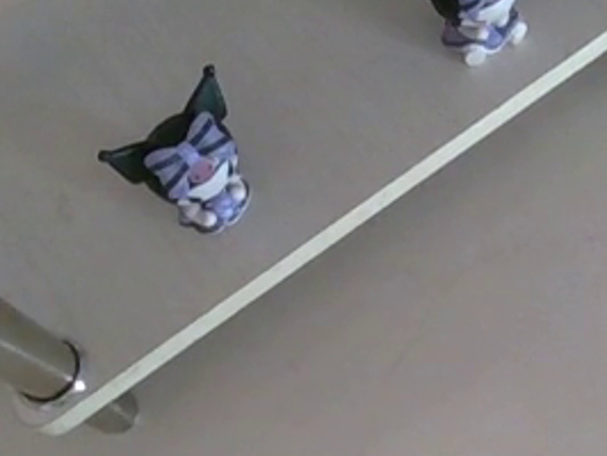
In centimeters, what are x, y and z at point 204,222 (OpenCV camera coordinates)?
(-3.9, -0.2, 36.0)

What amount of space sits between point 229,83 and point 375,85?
0.066 meters

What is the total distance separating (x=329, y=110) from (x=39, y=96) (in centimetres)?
13.9

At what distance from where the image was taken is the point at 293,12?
0.417 metres

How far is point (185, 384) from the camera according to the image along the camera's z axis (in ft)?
1.374

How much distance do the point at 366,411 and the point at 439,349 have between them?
43 mm

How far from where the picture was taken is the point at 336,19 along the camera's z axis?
41.1 cm

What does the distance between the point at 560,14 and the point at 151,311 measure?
21.5cm

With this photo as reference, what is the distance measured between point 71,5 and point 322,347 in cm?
20.6

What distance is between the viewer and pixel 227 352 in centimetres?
42.2

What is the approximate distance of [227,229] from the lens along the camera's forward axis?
375 mm

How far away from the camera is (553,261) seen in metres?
0.408

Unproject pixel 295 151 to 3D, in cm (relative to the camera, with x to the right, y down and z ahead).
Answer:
(-0.3, -3.2, 38.4)

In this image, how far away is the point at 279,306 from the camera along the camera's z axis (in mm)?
427

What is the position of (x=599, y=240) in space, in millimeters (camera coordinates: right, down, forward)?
(136, 6, 408)

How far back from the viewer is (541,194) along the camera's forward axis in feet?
1.389

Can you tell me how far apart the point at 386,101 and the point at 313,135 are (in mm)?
35

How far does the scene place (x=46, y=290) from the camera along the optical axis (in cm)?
38.0
